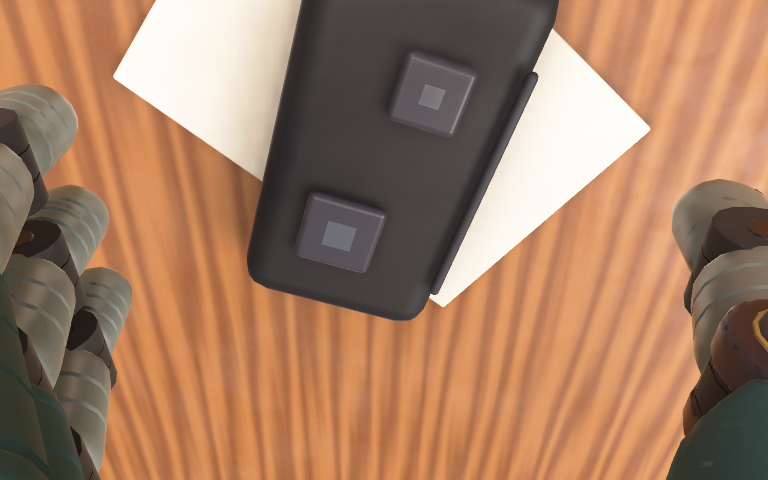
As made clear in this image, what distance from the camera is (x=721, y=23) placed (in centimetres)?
29.6

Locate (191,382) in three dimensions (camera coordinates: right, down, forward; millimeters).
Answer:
(-159, 117, 453)

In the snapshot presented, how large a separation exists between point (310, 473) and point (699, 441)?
46.5 centimetres

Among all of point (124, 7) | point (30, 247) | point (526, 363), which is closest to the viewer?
point (30, 247)

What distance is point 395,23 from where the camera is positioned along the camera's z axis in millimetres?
253

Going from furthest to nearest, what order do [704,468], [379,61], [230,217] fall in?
[230,217]
[379,61]
[704,468]

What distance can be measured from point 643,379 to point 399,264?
0.817ft

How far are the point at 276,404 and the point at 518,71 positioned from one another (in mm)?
336

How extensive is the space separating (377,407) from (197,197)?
231mm

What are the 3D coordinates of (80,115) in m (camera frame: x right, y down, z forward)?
(-0.183, -0.075, 0.331)

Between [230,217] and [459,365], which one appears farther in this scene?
[459,365]

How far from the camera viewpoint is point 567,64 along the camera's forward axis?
0.305 metres

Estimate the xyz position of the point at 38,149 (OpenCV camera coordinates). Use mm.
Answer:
(-100, -26, 159)

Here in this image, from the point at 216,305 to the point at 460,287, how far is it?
0.591ft

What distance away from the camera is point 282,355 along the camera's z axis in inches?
17.10

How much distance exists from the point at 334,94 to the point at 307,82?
0.014m

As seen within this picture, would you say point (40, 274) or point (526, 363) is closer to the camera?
point (40, 274)

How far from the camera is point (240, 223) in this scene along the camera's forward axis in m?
0.370

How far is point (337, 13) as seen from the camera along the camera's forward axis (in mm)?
251

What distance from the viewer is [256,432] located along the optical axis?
19.10 inches

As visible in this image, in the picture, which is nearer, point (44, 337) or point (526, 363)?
point (44, 337)

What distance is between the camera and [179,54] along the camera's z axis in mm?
307

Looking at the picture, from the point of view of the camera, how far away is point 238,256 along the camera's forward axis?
38.4cm
